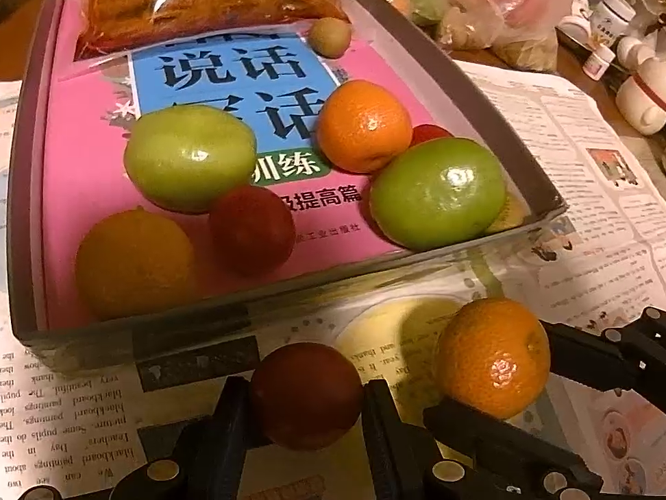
Q: open gripper how much for the red fruit at (x=252, y=228) in m? Just the number.
A: 0.028
Q: How far is the red fruit at (x=252, y=228) from where the picture was taken in m? Just the number.
A: 0.135
